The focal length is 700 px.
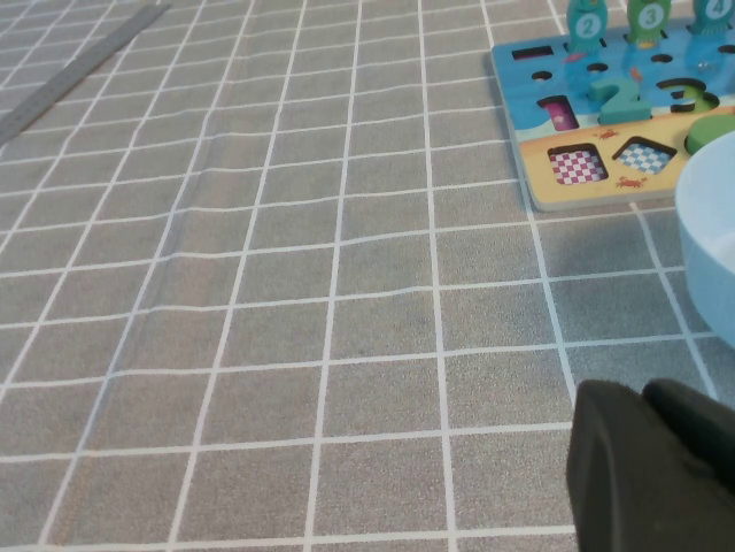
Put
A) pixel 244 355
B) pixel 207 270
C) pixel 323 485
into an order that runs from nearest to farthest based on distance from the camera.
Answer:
1. pixel 323 485
2. pixel 244 355
3. pixel 207 270

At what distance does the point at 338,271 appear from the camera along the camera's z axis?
1.094ft

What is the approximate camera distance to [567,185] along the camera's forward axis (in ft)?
1.128

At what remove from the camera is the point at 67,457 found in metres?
0.276

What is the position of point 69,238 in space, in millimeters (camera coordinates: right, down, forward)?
(-167, -25, 392)

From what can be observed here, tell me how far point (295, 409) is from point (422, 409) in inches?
1.97

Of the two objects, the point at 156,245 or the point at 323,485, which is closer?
the point at 323,485

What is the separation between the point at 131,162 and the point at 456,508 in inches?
12.48

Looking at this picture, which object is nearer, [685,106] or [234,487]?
[234,487]

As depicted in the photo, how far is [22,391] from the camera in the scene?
0.308 meters

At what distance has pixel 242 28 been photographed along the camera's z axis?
1.940 ft

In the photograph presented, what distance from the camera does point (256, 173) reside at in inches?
16.28

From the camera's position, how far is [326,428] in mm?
266

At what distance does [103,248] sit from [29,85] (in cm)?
25.9

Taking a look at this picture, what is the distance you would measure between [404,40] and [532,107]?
154 mm

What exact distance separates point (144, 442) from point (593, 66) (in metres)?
0.340

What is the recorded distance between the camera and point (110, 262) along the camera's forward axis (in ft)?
1.211

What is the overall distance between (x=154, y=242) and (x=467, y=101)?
208 millimetres

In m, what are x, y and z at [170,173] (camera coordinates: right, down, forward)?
(-0.121, -0.068, 0.429)

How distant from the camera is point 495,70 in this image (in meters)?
0.454

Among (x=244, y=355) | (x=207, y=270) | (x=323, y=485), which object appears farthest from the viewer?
(x=207, y=270)

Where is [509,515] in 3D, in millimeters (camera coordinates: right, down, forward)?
(45, 75, 228)

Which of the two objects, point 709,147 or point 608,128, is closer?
point 709,147
